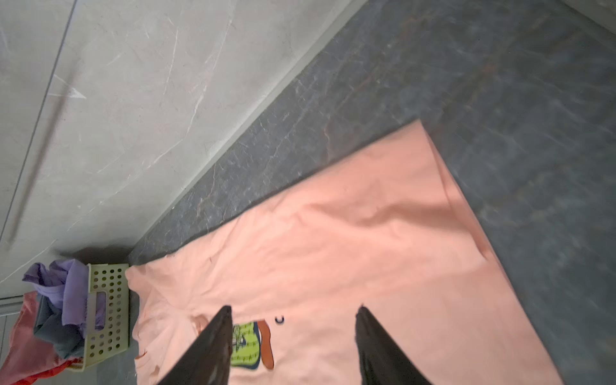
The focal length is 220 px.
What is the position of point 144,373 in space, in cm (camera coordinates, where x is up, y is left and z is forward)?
(-36.3, 32.0, 46.2)

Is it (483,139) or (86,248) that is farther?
(86,248)

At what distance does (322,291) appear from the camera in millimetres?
258

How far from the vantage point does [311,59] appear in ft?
1.047

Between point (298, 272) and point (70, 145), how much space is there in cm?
38.0

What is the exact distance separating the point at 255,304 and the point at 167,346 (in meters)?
0.261

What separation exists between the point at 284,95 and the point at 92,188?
0.394 metres

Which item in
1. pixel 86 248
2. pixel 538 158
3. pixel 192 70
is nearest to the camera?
pixel 538 158

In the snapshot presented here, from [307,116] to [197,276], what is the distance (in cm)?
32.9

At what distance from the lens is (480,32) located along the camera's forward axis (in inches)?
8.06

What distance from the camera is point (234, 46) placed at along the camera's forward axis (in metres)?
0.297

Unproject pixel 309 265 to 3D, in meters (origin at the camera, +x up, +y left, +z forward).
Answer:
(-0.087, -0.019, 0.274)

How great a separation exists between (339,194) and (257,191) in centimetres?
14.1

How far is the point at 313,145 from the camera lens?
0.295 meters

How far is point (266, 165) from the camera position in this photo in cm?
34.2

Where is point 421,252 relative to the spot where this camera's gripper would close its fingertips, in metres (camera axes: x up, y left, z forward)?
(-0.003, -0.123, 0.112)

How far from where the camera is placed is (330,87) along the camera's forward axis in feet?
0.961

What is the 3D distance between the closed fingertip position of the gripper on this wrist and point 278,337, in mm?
230

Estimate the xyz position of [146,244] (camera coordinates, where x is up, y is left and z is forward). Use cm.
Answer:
(-12.0, 37.0, 54.1)

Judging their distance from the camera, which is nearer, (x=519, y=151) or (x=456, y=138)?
(x=519, y=151)

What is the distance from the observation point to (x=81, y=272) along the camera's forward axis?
0.497 m

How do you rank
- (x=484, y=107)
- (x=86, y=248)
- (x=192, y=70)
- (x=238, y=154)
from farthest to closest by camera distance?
(x=86, y=248) > (x=238, y=154) > (x=192, y=70) > (x=484, y=107)

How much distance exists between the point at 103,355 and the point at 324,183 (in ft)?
2.024

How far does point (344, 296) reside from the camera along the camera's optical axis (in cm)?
24.3

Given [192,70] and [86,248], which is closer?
[192,70]

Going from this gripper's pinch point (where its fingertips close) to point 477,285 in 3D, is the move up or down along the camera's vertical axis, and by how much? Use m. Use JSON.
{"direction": "down", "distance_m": 0.022}

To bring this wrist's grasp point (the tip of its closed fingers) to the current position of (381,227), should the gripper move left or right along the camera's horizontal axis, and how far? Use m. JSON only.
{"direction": "right", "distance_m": 0.095}
